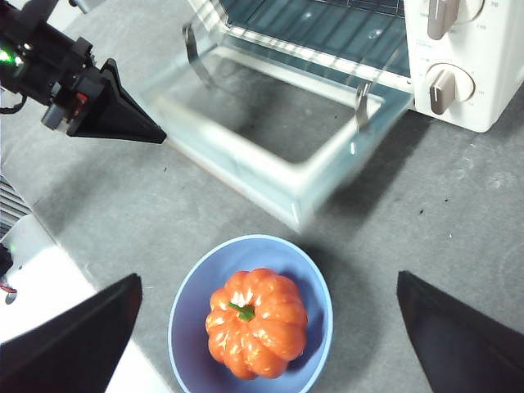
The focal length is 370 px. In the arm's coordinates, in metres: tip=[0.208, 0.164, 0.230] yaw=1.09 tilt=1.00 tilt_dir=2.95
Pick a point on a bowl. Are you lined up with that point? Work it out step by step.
Bowl: at (190, 327)
Going straight down, the gripper lands at: (374, 367)
Offset right in the image ≈ -0.140 m
Offset up in the image ≈ 0.032 m
Image right, in the arm's axes = (cos(yaw), sin(yaw)) = (cos(1.09), sin(1.09)) = (0.462, 0.887)
Image up, in the arm's axes = (-sin(yaw), cos(yaw)) = (-0.887, 0.462)
Move = offset right * image right + offset up * image up = -0.140 * (0.462, 0.887) + 0.032 * (-0.887, 0.462) = (-0.093, -0.109) m
New position = tip + move = (0.208, 0.164) + (-0.093, -0.109) = (0.115, 0.055) m
Distance to move = sqrt((-0.093)^2 + (-0.109)^2) = 0.143 m
Lined up (within 0.02 m)? 0.143 >= 0.02, so no
